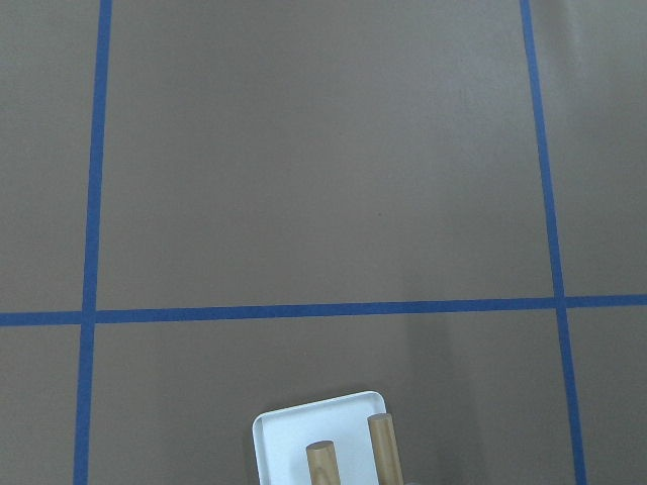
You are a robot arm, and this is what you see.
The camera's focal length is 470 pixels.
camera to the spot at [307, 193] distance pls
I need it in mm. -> 406 millimeters
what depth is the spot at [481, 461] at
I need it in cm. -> 38.7 centimeters
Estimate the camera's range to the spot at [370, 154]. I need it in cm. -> 42.1 centimeters
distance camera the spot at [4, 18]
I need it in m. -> 0.394 meters
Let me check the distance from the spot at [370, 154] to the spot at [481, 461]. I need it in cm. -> 27.7 centimeters
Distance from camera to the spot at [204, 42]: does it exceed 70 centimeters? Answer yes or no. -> no
